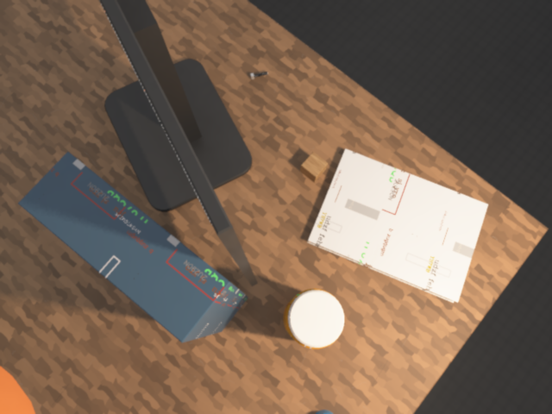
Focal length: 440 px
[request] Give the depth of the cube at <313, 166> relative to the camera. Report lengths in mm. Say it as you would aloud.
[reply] six hundred forty-five millimetres
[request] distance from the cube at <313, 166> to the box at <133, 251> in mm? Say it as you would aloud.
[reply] three hundred forty-six millimetres
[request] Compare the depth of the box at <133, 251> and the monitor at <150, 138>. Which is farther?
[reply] the monitor
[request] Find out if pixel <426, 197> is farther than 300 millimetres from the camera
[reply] yes
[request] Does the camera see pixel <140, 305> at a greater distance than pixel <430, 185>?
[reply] no
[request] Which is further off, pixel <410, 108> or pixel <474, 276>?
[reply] pixel <410, 108>
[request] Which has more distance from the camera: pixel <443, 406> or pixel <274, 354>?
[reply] pixel <443, 406>
